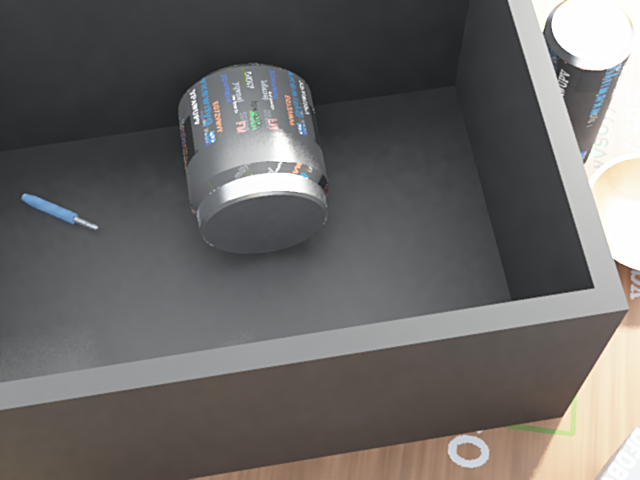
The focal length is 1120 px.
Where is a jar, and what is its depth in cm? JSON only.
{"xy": [253, 159], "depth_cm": 66.6}
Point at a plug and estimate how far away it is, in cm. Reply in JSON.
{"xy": [57, 211], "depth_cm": 74.3}
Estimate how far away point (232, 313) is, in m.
0.717
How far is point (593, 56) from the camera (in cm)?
64.4
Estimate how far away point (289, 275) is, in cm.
72.9
